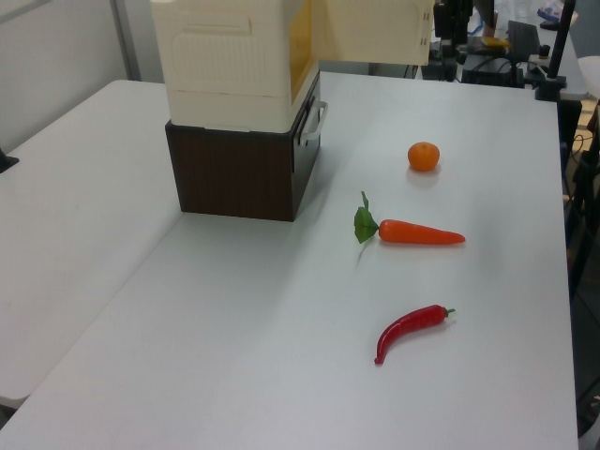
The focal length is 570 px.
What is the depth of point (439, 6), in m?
0.993
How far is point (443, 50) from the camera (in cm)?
105.2
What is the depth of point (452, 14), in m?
1.029
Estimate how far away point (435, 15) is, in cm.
100.4
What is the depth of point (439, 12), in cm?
99.8
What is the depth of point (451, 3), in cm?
100.6
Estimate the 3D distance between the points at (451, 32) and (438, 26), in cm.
2.9
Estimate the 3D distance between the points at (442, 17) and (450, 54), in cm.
7.4
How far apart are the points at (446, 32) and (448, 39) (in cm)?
2.7
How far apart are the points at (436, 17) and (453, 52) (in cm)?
7.9
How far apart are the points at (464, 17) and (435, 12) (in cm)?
10.9
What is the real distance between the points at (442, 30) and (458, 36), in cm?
9.0
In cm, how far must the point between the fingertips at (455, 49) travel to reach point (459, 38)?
3.7
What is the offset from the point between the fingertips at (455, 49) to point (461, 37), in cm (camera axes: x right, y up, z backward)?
1.8, 2.7, -1.8
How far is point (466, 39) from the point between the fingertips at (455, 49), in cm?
3.8
